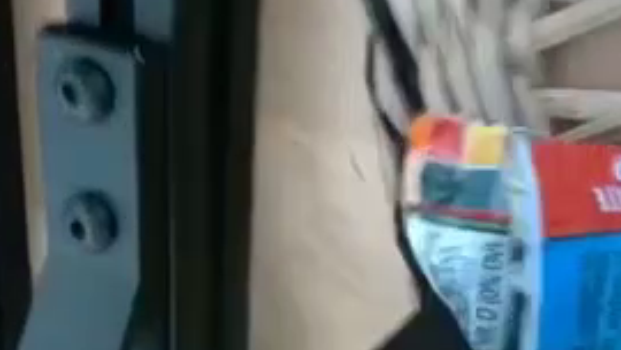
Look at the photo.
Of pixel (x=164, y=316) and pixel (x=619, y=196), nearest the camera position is pixel (x=619, y=196).
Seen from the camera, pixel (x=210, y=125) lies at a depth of 125 mm.
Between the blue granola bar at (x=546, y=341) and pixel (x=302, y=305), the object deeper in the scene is pixel (x=302, y=305).
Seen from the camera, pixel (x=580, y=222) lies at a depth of 76 mm.
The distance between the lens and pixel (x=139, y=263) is 121 mm.
